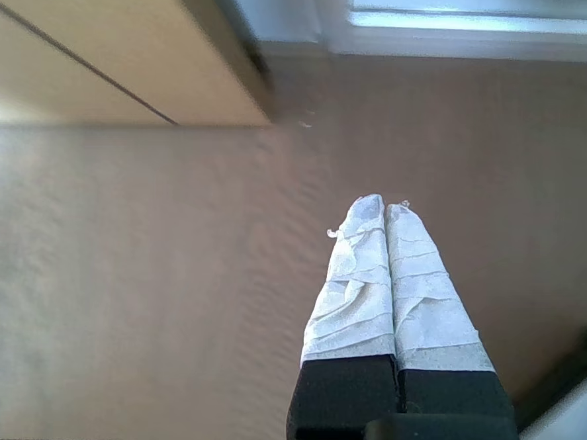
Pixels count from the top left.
**What is the Euclidean distance between the point at x=188, y=318 and the point at x=374, y=143? Report lengths in mm.**
406

**What's the distance from my viewpoint to the point at x=341, y=143? Report lengths in mm.**
693

**How far off is the point at x=374, y=143 from whoever took this picture? Report lengths in mm.**
686

**How far into the scene is the point at x=36, y=369, counting from the camera? Report lengths in mm.**
739

**From the point at x=341, y=143, how far is the point at x=36, y=369? Report lengths in mm.**
616

**depth of the point at x=239, y=164
Report lengths in mm.**
713

